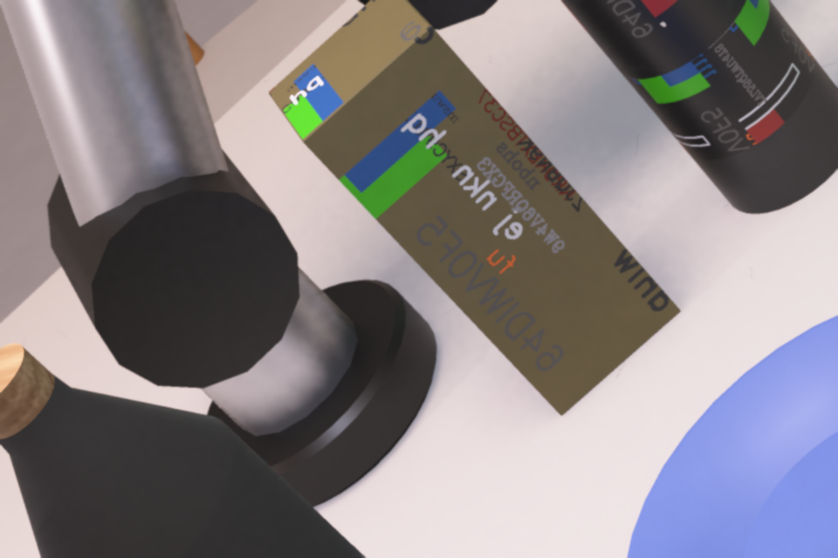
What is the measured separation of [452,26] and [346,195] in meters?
0.14

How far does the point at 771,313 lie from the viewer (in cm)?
113.9

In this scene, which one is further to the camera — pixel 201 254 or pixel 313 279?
pixel 313 279

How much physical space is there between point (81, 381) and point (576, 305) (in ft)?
1.56

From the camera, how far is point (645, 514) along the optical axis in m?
1.06

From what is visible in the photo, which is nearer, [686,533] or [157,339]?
[686,533]

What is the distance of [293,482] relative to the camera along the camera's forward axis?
1.26 m

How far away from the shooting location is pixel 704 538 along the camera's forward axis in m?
1.04

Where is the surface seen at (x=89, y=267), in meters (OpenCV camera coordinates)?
(-0.160, -0.006, 1.196)

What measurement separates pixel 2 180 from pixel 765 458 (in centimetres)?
272.6

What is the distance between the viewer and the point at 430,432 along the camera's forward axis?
1.25 metres

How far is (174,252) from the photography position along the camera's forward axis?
1195 millimetres

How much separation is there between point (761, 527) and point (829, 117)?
236 millimetres

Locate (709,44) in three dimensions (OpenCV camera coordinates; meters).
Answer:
(0.133, -0.108, 1.135)

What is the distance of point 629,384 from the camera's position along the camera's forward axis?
3.845 ft

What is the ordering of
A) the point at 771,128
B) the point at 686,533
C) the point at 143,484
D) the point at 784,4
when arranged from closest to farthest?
the point at 143,484
the point at 686,533
the point at 771,128
the point at 784,4

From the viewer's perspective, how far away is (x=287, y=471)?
4.115 ft

